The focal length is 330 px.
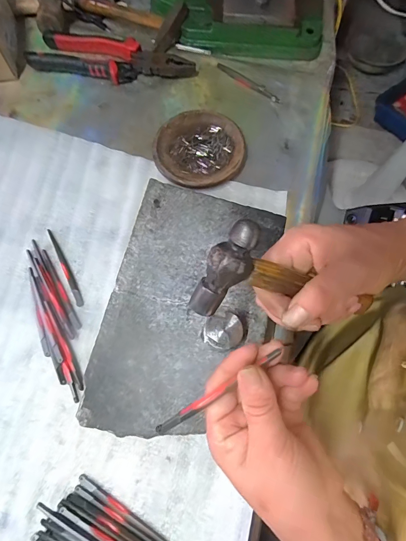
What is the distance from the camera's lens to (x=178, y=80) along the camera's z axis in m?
0.486

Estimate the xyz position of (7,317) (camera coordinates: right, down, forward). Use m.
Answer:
(-0.215, 0.053, 0.364)

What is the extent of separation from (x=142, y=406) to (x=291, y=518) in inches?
5.77

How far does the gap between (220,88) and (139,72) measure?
0.377 feet

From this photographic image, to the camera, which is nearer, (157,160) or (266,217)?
(266,217)

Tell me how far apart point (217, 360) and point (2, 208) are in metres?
0.323

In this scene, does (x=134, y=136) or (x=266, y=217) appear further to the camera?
(x=134, y=136)

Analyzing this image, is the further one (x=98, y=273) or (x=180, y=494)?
(x=98, y=273)

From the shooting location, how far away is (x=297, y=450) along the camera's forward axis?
0.637 feet

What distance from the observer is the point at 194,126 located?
45.0 cm

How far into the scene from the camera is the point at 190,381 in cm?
29.1

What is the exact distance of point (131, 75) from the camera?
47.9cm

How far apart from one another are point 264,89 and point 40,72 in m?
0.314

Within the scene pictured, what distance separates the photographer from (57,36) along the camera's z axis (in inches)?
19.11

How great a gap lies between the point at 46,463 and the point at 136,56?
51.7cm

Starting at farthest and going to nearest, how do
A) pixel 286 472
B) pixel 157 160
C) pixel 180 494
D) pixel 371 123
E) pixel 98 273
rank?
pixel 371 123 → pixel 157 160 → pixel 98 273 → pixel 180 494 → pixel 286 472

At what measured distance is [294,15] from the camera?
0.486 metres

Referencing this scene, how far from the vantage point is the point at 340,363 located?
0.368 metres

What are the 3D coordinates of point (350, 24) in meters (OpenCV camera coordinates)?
(0.498, -0.823, 1.155)

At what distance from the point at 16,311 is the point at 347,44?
1391 millimetres

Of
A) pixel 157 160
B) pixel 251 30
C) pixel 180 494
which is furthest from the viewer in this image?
pixel 251 30

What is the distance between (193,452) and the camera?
0.318 meters

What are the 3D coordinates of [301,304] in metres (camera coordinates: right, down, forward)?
(0.064, 0.023, 0.213)
